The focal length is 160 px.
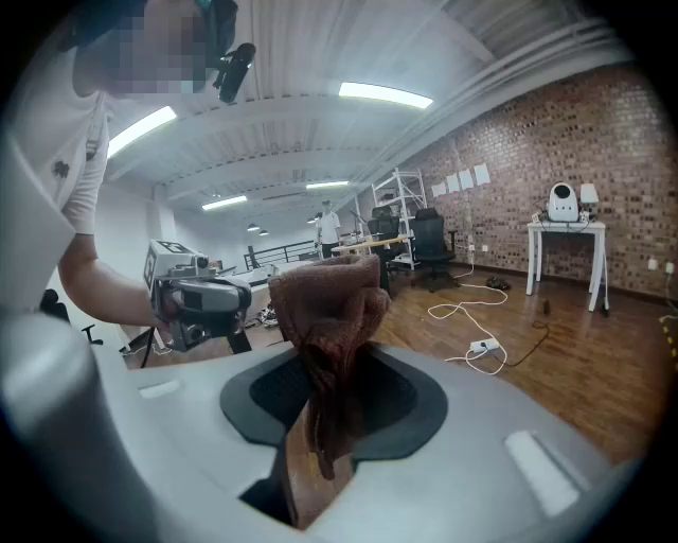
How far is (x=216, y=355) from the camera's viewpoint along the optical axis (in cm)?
116.7

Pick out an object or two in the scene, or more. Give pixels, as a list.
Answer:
- cloth [329, 307]
